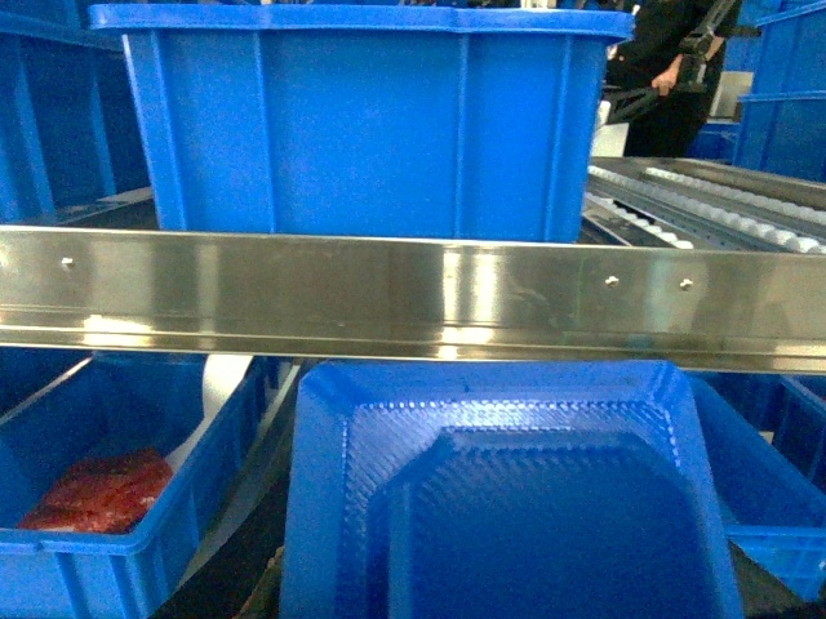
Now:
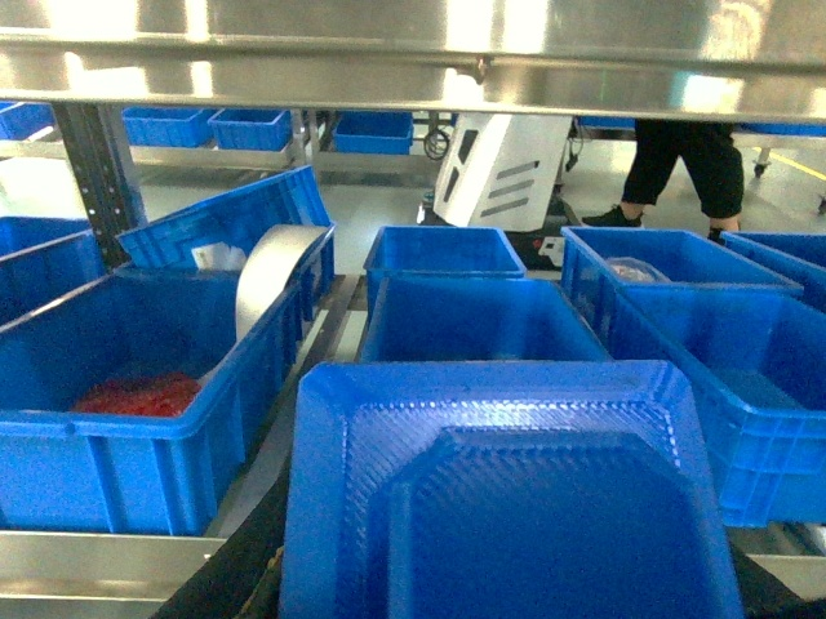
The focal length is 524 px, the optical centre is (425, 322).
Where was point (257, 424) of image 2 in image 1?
[215, 509]
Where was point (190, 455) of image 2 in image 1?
[143, 567]
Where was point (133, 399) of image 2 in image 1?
[104, 486]
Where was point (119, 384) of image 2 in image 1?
[95, 464]
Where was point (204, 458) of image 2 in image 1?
[158, 560]
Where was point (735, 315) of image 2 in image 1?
hidden
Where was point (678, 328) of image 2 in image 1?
hidden
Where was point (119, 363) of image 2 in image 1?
[97, 438]
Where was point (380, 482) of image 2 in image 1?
moved
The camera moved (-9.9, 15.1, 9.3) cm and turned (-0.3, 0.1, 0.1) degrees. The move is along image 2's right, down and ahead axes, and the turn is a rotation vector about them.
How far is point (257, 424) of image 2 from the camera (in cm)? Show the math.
Same point in image 1: (215, 509)
Lens distortion: small
Corrected for the turn = (215, 509) rotated by (0.3, -0.1, -0.1) degrees = (215, 506)
Shift in y = 506 - 424 = 82 px
Pixels from centre = 506 - 322 = 184 px
Depth = (focal length * move down - pixels from centre * move ahead) / shift = (524 * 15.1 - 184 * 9.3) / 82 = (7912.4 - 1711.2) / 82 = 6201.2 / 82 = 75.6 cm
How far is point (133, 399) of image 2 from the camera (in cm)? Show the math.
Same point in image 1: (104, 486)
Lens distortion: small
Corrected for the turn = (104, 486) rotated by (0.3, -0.1, -0.1) degrees = (104, 484)
Shift in y = 484 - 399 = 85 px
Pixels from centre = 484 - 322 = 162 px
Depth = (focal length * move down - pixels from centre * move ahead) / shift = (524 * 15.1 - 162 * 9.3) / 85 = (7912.4 - 1506.6) / 85 = 6405.8 / 85 = 75.4 cm
